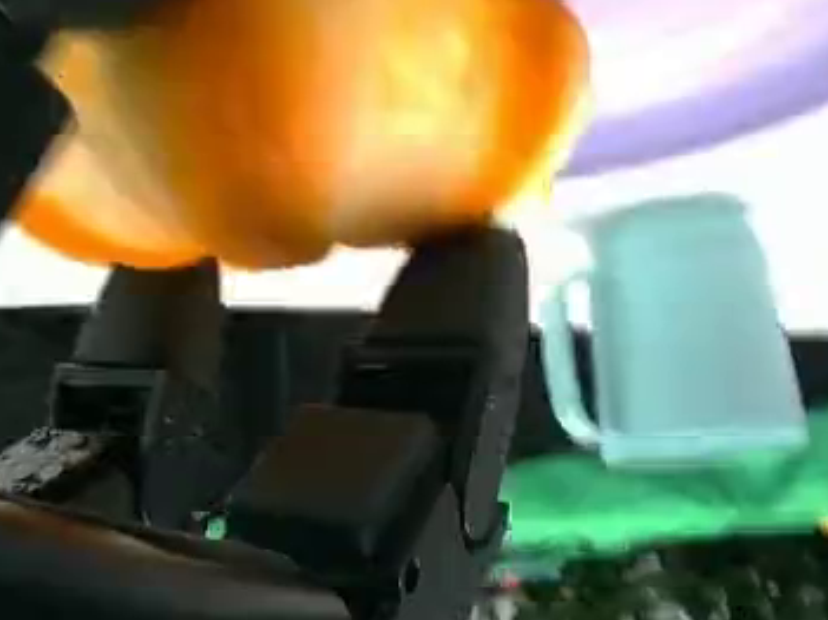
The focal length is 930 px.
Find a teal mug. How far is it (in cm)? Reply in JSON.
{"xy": [694, 373], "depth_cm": 34.3}
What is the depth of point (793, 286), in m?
0.48
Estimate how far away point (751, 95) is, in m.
0.24
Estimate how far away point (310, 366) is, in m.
0.79
